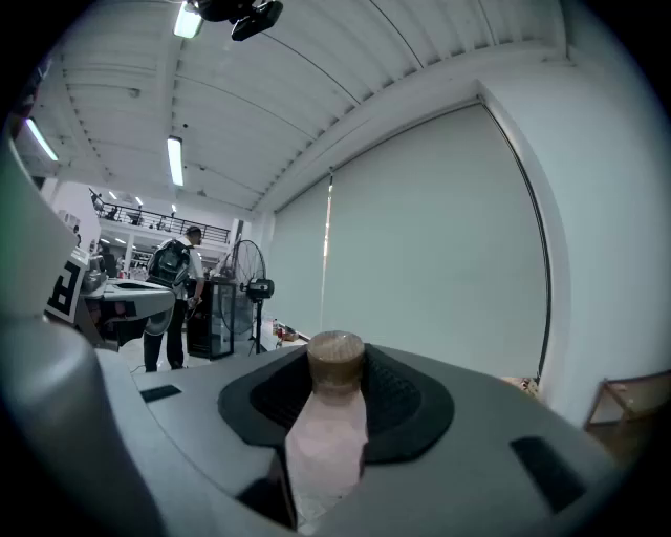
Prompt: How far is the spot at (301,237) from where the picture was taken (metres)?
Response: 2.17

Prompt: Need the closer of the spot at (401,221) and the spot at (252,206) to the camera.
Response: spot at (401,221)

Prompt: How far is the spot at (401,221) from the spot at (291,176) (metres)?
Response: 1.90

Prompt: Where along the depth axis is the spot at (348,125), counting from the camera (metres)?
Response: 1.36

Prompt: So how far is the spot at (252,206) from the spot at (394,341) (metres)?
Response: 4.07

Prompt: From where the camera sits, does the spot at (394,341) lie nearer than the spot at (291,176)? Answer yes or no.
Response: yes

